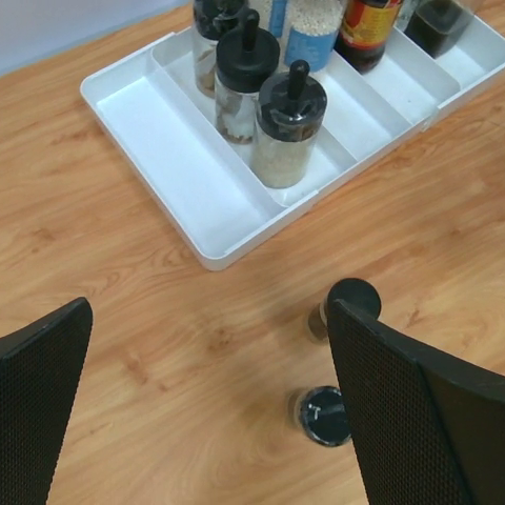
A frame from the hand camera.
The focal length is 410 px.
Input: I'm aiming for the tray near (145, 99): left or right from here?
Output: left
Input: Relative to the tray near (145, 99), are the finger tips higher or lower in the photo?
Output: lower
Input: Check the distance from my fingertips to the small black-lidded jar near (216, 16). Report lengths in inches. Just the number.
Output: 14.1
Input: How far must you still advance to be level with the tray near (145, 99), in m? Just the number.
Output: 0.395
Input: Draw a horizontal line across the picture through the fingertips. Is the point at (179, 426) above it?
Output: no
